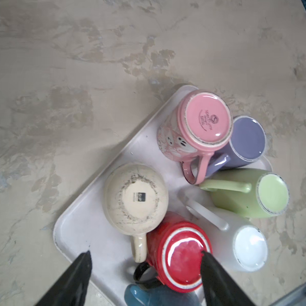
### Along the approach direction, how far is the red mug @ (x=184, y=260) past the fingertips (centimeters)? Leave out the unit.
7.8

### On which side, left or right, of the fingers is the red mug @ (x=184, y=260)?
right

